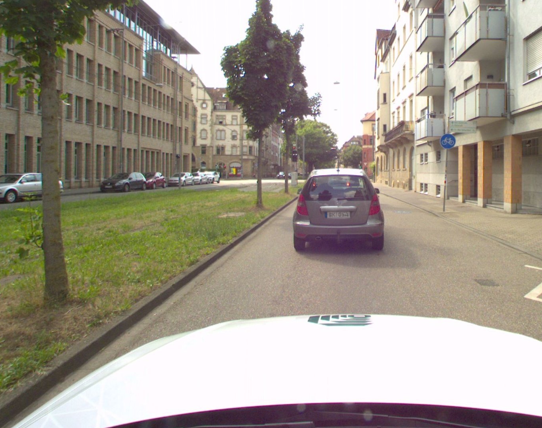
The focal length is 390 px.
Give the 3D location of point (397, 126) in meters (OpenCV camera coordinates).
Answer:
(10.88, -7.34, 31.09)

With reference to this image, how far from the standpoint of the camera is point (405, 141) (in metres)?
30.9

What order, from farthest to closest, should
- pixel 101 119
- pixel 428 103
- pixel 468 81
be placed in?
pixel 101 119 > pixel 428 103 > pixel 468 81

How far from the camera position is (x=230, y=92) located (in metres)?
14.6

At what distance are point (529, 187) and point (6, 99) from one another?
29.9 metres

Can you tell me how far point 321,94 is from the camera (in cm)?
2245

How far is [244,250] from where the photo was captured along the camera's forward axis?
7828mm

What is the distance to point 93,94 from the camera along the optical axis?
1321 inches

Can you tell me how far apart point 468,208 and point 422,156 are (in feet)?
39.2

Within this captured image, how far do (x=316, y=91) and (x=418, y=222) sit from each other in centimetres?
1328

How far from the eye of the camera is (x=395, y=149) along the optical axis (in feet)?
121

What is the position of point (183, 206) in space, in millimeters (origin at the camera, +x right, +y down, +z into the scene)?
(-3473, -378, 16964)

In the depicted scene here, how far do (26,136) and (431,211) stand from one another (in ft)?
85.2

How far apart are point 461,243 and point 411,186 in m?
24.0

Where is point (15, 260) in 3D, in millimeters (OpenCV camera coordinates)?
(-4030, 692, 7161)

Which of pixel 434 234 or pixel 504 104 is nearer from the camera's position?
pixel 434 234

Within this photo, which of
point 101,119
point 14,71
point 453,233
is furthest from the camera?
point 101,119

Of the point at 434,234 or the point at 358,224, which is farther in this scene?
the point at 434,234

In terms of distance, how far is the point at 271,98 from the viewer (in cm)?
1401

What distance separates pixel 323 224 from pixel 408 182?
25.9 meters

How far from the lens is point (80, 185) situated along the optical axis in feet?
108

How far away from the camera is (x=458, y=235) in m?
8.89

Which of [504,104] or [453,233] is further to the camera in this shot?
[504,104]
